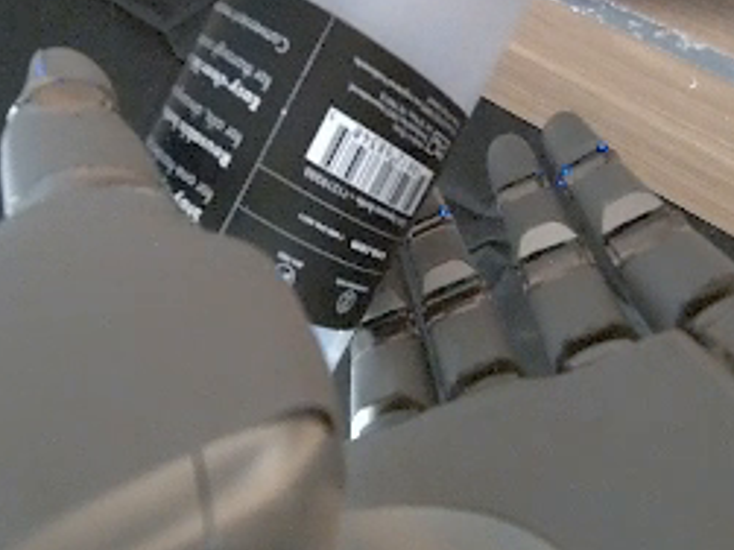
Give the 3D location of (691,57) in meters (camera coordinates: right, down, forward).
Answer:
(0.110, -0.068, 0.208)

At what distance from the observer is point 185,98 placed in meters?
0.129

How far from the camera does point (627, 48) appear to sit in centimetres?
23.4

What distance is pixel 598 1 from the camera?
210mm

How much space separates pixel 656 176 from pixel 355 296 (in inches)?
13.22

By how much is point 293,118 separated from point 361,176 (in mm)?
16

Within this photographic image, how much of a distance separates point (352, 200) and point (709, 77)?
157 mm

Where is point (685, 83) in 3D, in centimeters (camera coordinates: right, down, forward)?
(11.9, -6.6, 23.1)

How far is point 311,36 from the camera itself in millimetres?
117

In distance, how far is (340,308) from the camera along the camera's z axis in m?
0.129

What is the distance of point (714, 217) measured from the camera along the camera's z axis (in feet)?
1.352

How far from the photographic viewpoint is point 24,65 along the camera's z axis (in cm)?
76.7

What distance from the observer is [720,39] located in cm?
18.4

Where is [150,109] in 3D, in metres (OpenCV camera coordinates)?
(-0.220, -0.158, 0.670)

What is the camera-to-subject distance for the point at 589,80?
0.297 m

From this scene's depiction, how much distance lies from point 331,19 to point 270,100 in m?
0.018

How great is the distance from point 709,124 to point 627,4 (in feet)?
0.275
